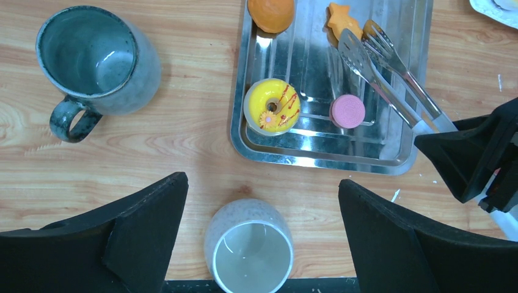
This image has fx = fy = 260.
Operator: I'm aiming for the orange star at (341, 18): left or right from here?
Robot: right
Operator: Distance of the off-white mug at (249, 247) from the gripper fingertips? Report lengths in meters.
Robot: 0.206
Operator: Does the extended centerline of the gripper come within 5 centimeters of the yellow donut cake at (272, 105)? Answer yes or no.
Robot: no
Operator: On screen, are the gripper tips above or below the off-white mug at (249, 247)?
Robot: above
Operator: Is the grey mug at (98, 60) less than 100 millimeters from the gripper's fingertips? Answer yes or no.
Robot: no
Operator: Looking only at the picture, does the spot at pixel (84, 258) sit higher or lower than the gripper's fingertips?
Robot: lower
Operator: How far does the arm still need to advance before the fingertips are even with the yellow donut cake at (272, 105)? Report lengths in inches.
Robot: 6.3
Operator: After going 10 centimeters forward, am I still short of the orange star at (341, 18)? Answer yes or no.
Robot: yes
